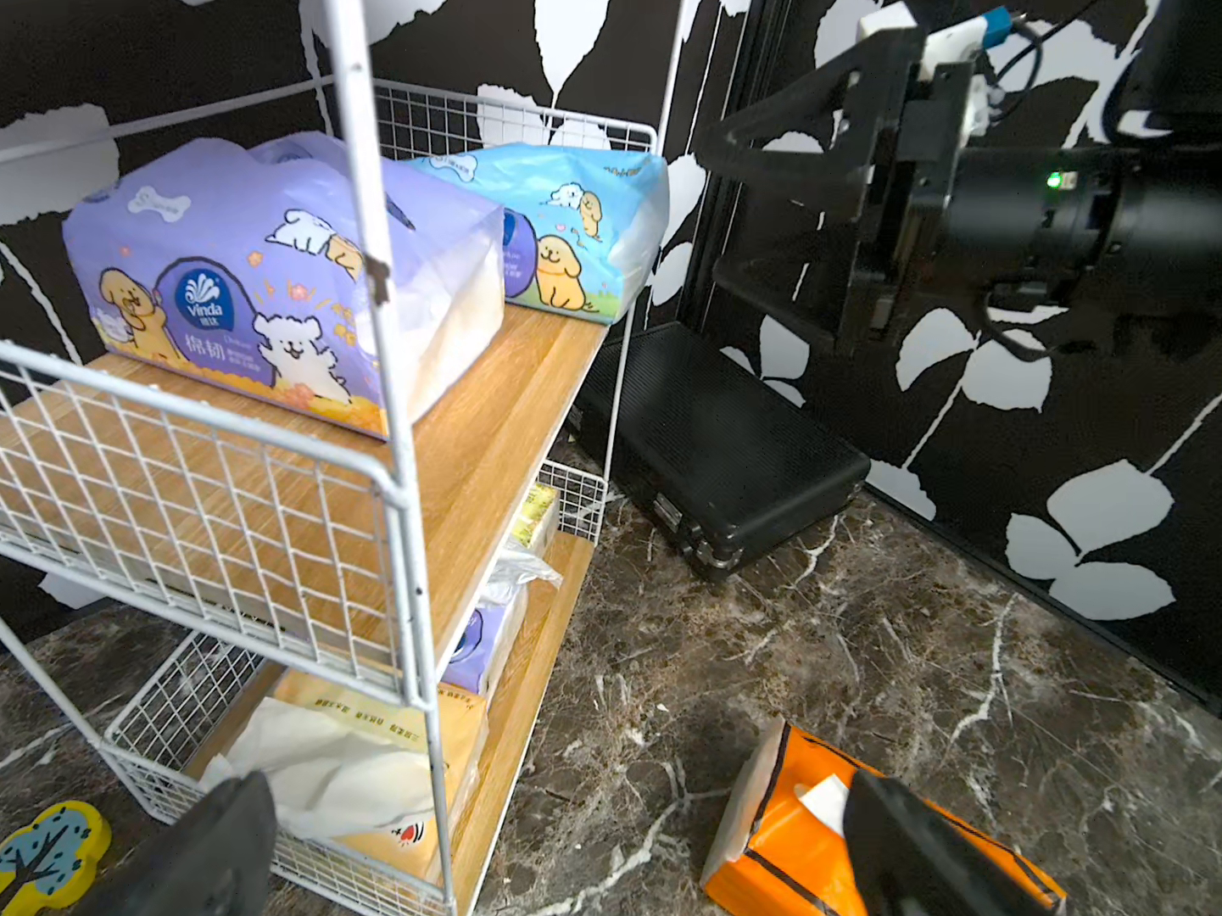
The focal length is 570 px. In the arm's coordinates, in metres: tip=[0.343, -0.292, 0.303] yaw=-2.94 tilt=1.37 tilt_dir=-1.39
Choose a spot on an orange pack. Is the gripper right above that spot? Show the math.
Orange pack: pixel (778, 874)
Spot straight below the gripper: below the image
Gap right in the image ≈ 0.131 m
Gap up in the image ≈ 0.068 m
Image right, in the arm's axes = (cos(yaw), sin(yaw)) = (cos(-2.94), sin(-2.94)) = (-0.980, -0.200)
Image up, in the arm's axes = (-sin(yaw), cos(yaw)) = (0.200, -0.980)
Move = gap right * image right + gap up * image up = 0.131 * (-0.980, -0.200) + 0.068 * (0.200, -0.980) = (-0.115, -0.093) m
Goal = tip + move = (0.343, -0.292) + (-0.115, -0.093) = (0.228, -0.385) m
Distance to move = sqrt((-0.115)^2 + (-0.093)^2) = 0.148 m
Lined up (within 0.02 m)? 0.148 >= 0.02, so no
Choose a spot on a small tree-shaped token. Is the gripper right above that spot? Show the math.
Small tree-shaped token: pixel (43, 864)
Spot straight below the gripper: below the image
Gap right in the image ≈ -0.255 m
Gap up in the image ≈ 0.077 m
Image right, in the arm's axes = (cos(yaw), sin(yaw)) = (cos(-2.94), sin(-2.94)) = (-0.980, -0.200)
Image up, in the arm's axes = (-sin(yaw), cos(yaw)) = (0.200, -0.980)
Move = gap right * image right + gap up * image up = -0.255 * (-0.980, -0.200) + 0.077 * (0.200, -0.980) = (0.265, -0.024) m
Goal = tip + move = (0.343, -0.292) + (0.265, -0.024) = (0.608, -0.316) m
Distance to move = sqrt(0.265^2 + (-0.024)^2) = 0.266 m
Lined up (within 0.02 m)? 0.266 >= 0.02, so no
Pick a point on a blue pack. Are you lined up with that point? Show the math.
Blue pack: pixel (586, 200)
Spot straight below the gripper: below the image
Gap right in the image ≈ 0.007 m
Gap up in the image ≈ 0.252 m
Image right, in the arm's axes = (cos(yaw), sin(yaw)) = (cos(-2.94), sin(-2.94)) = (-0.980, -0.200)
Image up, in the arm's axes = (-sin(yaw), cos(yaw)) = (0.200, -0.980)
Move = gap right * image right + gap up * image up = 0.007 * (-0.980, -0.200) + 0.252 * (0.200, -0.980) = (0.044, -0.248) m
Goal = tip + move = (0.343, -0.292) + (0.044, -0.248) = (0.387, -0.540) m
Distance to move = sqrt(0.044^2 + (-0.248)^2) = 0.252 m
Lined up (within 0.02 m)? 0.252 >= 0.02, so no
